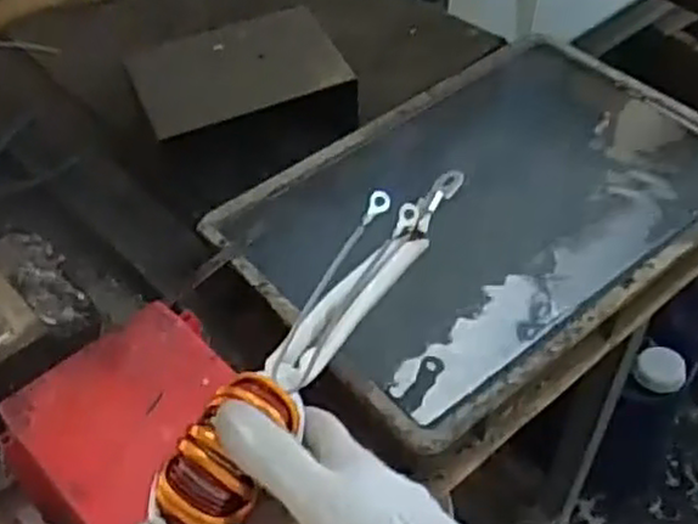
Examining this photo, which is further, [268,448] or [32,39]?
[32,39]

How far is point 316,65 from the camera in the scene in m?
0.867

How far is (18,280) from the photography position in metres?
0.668

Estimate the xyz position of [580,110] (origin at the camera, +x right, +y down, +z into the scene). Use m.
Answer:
(0.228, -0.150, 0.859)

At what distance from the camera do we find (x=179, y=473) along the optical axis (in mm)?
412

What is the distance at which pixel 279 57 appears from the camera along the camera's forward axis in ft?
2.882

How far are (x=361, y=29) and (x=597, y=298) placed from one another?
56.3 cm

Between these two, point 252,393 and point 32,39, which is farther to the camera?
point 32,39

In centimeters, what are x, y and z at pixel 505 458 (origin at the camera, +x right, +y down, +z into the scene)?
(25.7, 32.6, 140.7)

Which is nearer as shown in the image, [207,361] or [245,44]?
[207,361]

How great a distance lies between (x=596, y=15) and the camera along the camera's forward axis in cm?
216.5

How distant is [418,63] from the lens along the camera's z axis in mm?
1041

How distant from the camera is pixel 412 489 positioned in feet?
1.348

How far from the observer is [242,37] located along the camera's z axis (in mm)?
913

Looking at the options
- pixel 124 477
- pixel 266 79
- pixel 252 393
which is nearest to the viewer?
pixel 252 393

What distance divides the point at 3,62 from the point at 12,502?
0.608 m

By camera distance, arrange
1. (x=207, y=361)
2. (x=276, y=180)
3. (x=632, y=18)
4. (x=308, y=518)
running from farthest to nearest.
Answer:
(x=632, y=18), (x=276, y=180), (x=207, y=361), (x=308, y=518)

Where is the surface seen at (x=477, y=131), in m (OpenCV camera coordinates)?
(0.124, -0.126, 0.837)

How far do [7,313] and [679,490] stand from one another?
131.1 cm

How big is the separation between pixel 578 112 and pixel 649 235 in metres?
0.188

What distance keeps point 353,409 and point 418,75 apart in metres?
0.503

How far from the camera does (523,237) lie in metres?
0.752

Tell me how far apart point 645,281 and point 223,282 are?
356mm
